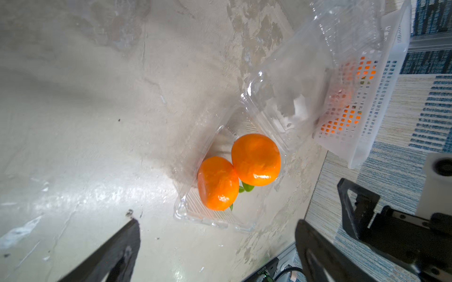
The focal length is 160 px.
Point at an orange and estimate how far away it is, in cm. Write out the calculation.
Position in the image: (256, 157)
Edges: (232, 161), (280, 158)
Span in pixels = √((280 − 232)² + (161 − 158)²) = 48 px
Real span ≈ 5.8 cm
Distance from the camera = focal length × real span / span in pixels = 160 × 5.8 / 48 = 19.3 cm
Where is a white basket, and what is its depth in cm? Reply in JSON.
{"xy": [347, 134], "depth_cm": 38.0}
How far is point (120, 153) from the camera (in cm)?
15.7
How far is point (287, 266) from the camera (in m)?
0.601
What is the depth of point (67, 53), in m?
0.115
